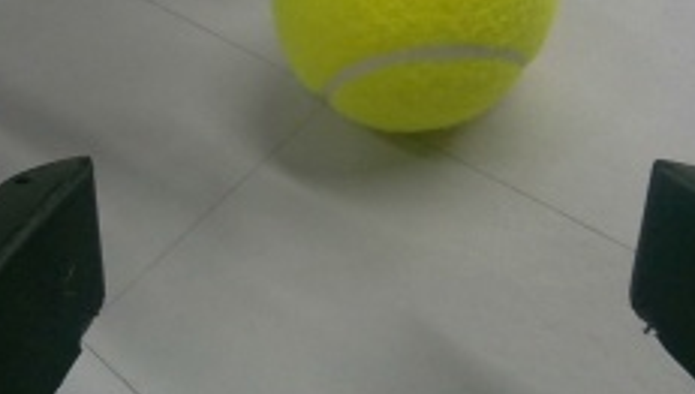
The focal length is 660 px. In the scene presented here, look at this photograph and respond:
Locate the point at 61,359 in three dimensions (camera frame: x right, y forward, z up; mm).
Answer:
(-37, 82, -21)

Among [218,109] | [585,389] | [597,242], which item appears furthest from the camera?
[218,109]

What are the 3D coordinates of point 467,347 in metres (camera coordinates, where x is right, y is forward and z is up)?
(0.025, 0.140, -0.031)

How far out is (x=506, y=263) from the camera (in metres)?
0.152

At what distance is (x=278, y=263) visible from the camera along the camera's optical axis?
15.4cm

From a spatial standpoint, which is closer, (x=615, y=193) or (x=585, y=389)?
(x=585, y=389)

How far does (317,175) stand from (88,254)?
3.35 inches

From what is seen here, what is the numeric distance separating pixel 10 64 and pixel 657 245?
0.193 metres

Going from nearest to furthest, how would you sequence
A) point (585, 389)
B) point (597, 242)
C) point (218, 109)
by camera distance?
1. point (585, 389)
2. point (597, 242)
3. point (218, 109)

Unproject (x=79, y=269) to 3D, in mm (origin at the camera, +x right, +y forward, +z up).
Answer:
(-37, 87, -10)

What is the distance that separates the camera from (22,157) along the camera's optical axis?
6.98 inches

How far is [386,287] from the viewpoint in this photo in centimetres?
15.0

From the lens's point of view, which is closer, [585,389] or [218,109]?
[585,389]

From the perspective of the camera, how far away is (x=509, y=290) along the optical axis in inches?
5.82

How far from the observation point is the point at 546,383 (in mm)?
135

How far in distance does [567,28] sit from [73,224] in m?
0.162

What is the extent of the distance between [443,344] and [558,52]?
0.098m

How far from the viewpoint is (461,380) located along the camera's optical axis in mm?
136

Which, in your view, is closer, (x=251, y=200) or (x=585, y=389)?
(x=585, y=389)

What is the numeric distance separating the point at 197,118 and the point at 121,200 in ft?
0.106

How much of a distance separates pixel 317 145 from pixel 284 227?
27 mm

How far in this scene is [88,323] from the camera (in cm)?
9.0

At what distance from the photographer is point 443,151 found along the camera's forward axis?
17.2 centimetres
